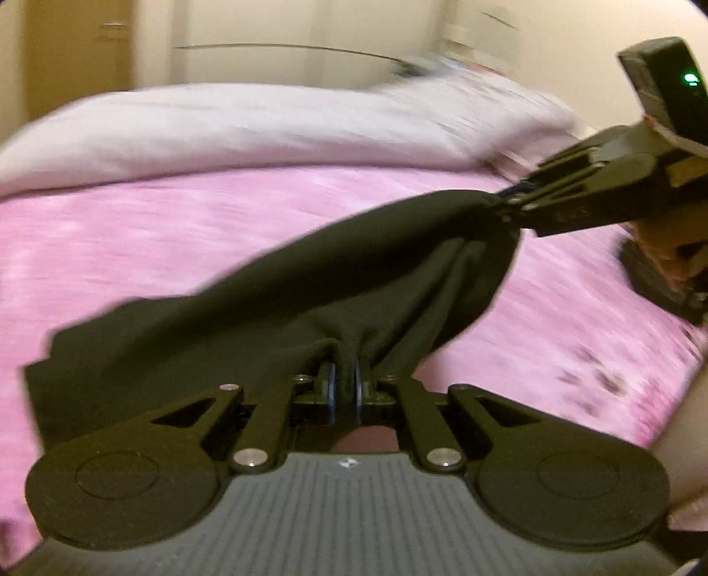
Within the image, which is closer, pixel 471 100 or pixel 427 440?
pixel 427 440

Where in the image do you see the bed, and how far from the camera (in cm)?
(155, 231), 58.9 cm

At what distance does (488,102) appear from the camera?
0.99 metres

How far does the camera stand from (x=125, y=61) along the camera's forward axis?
1.24 metres

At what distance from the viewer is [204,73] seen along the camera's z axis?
1517 millimetres

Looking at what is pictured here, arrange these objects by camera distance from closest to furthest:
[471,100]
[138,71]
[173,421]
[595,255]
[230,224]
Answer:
[173,421]
[230,224]
[595,255]
[471,100]
[138,71]

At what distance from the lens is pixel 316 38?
161.6cm

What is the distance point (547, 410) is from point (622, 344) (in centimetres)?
30.5

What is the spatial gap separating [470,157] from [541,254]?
361mm

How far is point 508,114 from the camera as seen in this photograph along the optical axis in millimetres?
902

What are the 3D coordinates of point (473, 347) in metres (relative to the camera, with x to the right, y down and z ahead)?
(0.180, 0.091, 0.452)

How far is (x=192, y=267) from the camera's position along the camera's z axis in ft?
1.71

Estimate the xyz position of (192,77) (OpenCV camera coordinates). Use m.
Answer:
(-0.914, -1.203, 1.505)

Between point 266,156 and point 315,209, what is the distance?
0.19 meters

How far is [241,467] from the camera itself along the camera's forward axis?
5.7 cm

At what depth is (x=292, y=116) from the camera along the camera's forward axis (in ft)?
2.83

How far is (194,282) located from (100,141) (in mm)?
518

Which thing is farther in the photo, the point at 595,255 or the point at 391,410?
the point at 595,255
